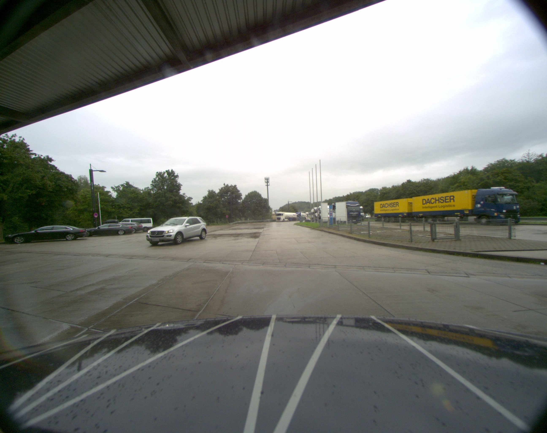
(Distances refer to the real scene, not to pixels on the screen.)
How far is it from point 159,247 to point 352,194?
255 ft

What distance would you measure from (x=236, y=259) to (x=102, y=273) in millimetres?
4374

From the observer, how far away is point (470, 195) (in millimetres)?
21693

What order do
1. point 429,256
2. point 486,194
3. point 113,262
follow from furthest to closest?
point 486,194 > point 113,262 > point 429,256

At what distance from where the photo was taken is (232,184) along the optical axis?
6158 centimetres

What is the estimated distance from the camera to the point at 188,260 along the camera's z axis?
7722mm

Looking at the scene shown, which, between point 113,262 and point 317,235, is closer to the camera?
point 113,262

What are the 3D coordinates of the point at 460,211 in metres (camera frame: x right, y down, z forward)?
(22.01, -0.87, 22.70)

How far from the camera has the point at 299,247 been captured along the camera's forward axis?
10.4 meters

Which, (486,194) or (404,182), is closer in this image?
(486,194)

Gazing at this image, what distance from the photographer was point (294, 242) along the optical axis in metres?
12.3

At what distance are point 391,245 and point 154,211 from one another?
44.6 meters

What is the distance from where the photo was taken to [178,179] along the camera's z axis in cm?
4331

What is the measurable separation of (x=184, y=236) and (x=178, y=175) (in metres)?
38.4

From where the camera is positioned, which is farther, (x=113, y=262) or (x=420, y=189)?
(x=420, y=189)

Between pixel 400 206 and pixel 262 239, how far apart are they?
1104 inches

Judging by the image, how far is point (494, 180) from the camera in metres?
34.0

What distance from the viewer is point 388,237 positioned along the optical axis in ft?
37.4

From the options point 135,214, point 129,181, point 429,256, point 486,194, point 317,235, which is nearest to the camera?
point 429,256

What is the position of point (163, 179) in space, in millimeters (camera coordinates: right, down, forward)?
(-24057, -8420, 41462)

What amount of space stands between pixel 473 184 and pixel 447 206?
21.6 m

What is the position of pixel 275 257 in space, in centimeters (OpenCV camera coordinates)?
(2, 158, 791)

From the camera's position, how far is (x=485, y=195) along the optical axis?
20.4 meters
